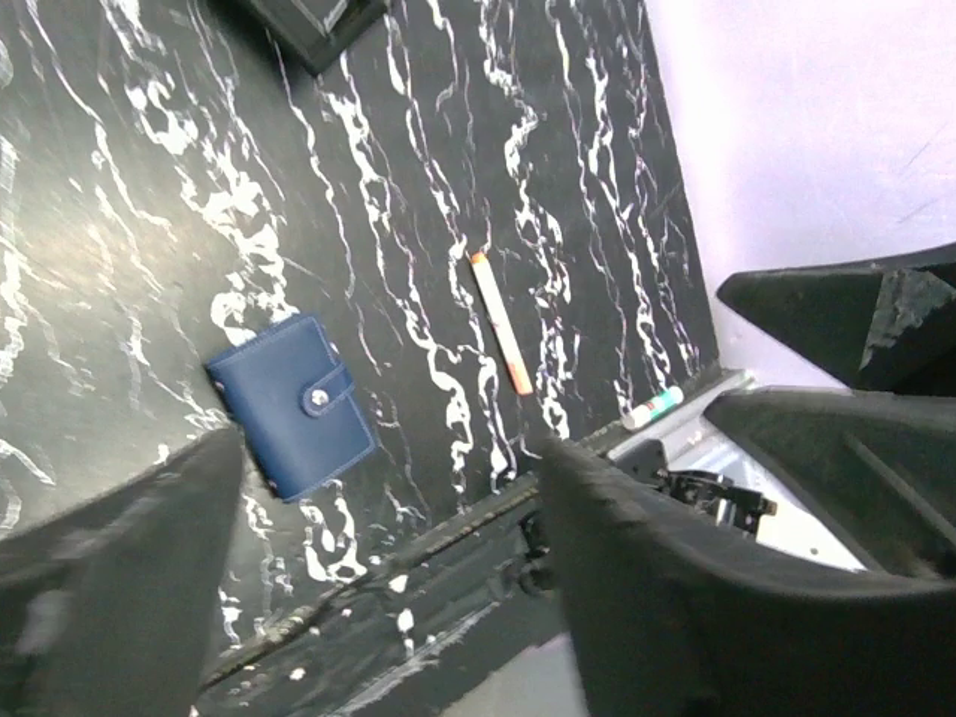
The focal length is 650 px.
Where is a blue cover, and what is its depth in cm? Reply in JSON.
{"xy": [283, 377], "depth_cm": 41.1}
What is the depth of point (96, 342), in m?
0.368
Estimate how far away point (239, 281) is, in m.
0.416
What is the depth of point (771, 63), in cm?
62.6
